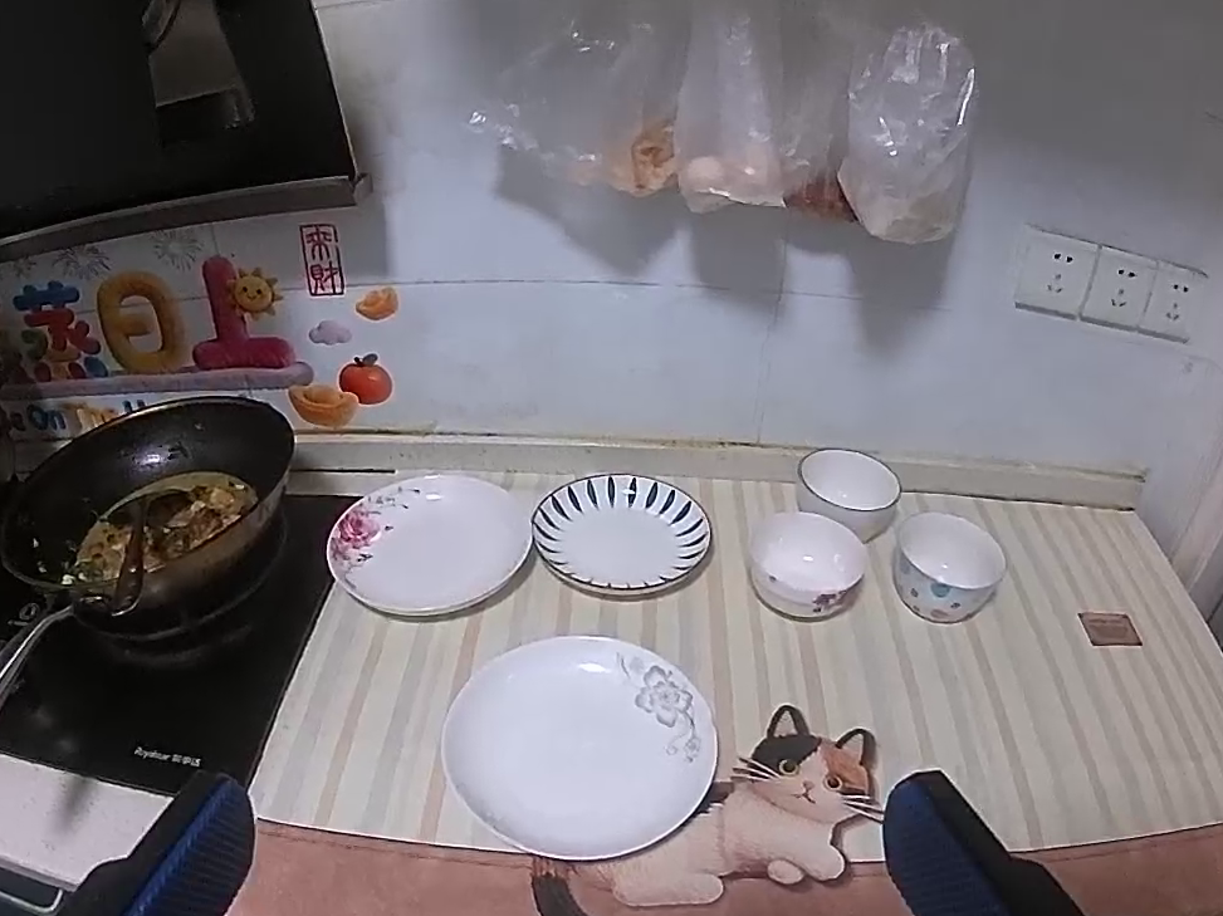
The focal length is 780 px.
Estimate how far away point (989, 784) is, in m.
0.564
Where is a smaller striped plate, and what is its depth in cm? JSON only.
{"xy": [624, 532], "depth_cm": 80.8}
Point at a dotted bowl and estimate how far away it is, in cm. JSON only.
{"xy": [950, 569], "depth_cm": 74.5}
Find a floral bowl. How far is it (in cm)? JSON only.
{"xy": [808, 563], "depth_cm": 75.7}
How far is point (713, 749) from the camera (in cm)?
58.7
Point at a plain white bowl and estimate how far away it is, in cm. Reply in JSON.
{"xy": [850, 491], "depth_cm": 85.1}
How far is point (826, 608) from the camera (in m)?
0.694
